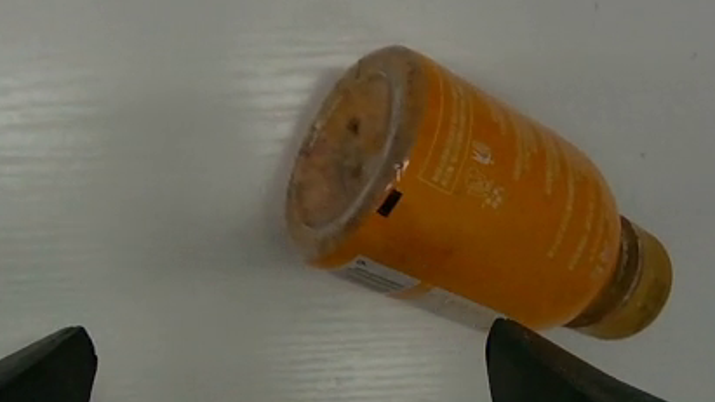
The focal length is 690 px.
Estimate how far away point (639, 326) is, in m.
0.23
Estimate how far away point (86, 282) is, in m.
0.23
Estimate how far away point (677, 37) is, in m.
0.25
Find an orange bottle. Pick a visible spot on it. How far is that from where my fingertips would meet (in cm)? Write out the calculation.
Where the fingertips would meet: at (288, 337), depth ≈ 14.9 cm
Orange bottle: at (432, 192), depth ≈ 16.9 cm
Forward = object depth - fingertip depth = 16.9 - 14.9 = 2.0 cm
Right of the fingertips ≈ 3.5 cm
Down from the fingertips ≈ -3.3 cm
Straight-line distance = √(forward² + right² + down²) = √(2.0² + 3.5² + (-3.3)²) = 5.2 cm
